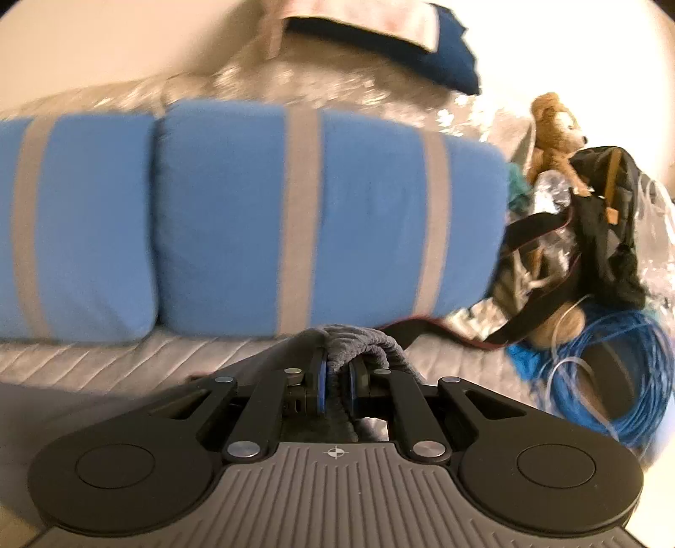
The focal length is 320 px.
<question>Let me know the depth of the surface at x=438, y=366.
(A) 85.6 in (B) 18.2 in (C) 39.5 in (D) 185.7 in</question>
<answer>B</answer>
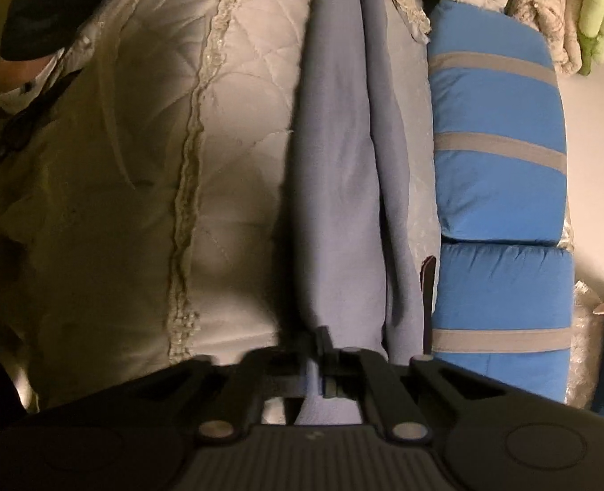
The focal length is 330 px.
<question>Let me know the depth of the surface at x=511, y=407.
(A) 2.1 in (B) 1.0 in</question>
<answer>A</answer>
